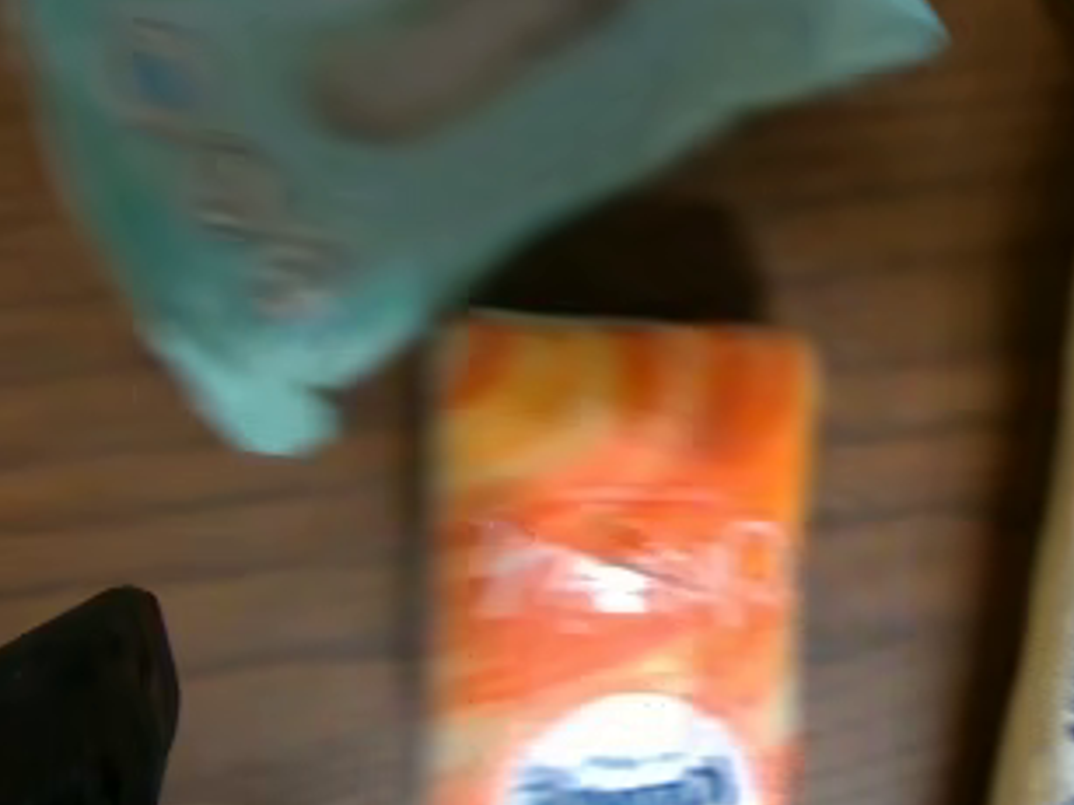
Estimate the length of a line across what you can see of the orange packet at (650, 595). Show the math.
Actual span ≈ 4.9 cm
Opposite edges: (435, 585), (795, 603)
Span in the image = √((795 − 435)² + (603 − 585)²) = 360 px
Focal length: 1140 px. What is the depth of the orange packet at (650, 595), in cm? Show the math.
Depth = focal length × actual span ÷ span in the image = 1140 × 4.9 ÷ 360 = 15.5 cm
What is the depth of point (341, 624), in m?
0.173
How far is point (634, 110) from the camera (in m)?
0.152
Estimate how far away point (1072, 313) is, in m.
0.195
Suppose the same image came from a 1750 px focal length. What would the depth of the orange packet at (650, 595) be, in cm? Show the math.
Depth = focal length × actual span ÷ span in the image = 1750 × 4.9 ÷ 360 = 23.8 cm
